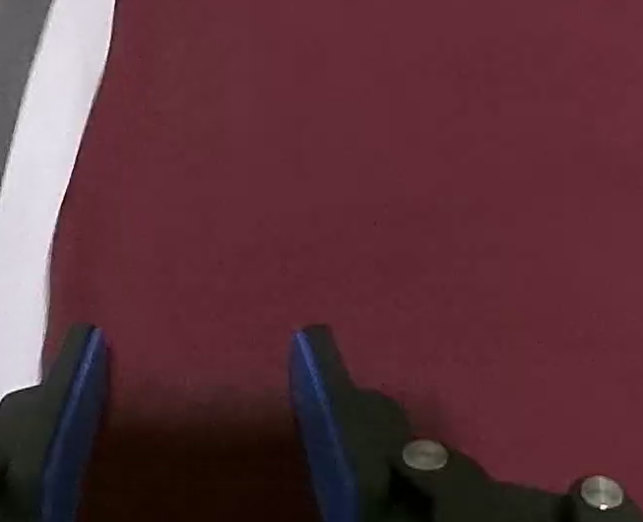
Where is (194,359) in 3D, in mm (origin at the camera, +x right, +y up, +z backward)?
(-31, -25, -146)

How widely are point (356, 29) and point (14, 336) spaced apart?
0.140 m

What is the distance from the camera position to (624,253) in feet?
0.578

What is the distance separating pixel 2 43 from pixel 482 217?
0.163 m

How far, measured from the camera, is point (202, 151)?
164 millimetres

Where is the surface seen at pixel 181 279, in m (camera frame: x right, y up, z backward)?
(-0.035, -0.005, -0.152)

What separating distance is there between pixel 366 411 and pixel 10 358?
0.319ft

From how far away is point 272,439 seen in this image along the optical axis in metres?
0.143

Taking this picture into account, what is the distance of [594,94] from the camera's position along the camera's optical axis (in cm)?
19.5

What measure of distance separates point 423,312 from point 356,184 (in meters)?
0.040

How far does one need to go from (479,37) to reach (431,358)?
0.361ft

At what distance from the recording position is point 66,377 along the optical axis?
0.317 feet

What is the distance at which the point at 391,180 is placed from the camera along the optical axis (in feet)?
0.559

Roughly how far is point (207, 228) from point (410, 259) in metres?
0.055

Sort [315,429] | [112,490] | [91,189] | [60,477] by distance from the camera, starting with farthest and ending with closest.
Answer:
[91,189]
[112,490]
[315,429]
[60,477]

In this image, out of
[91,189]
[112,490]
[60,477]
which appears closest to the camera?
[60,477]

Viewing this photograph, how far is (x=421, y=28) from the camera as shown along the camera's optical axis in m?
0.191

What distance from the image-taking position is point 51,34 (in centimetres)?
17.6

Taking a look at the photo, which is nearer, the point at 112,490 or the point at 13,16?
the point at 112,490

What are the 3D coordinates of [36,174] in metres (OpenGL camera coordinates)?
(-0.081, 0.024, -0.158)

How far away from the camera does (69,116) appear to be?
167mm

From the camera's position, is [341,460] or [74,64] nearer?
[341,460]
